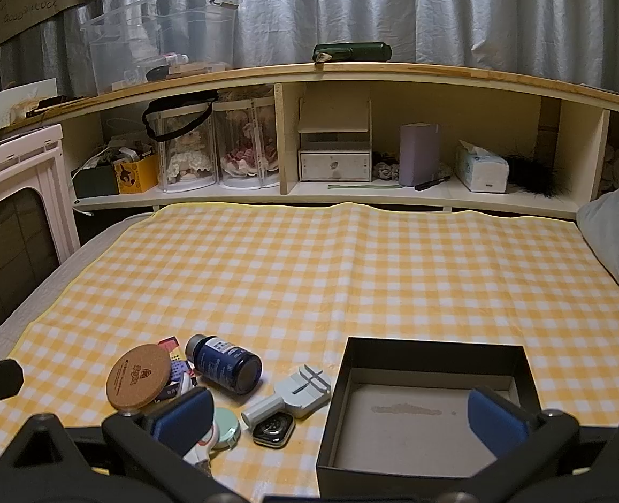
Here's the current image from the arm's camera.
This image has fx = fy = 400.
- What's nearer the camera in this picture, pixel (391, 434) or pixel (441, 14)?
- pixel (391, 434)
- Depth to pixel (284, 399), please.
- 40.5 cm
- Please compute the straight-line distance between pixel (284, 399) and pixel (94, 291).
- 41.7 cm
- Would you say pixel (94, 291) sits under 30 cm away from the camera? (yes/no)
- no
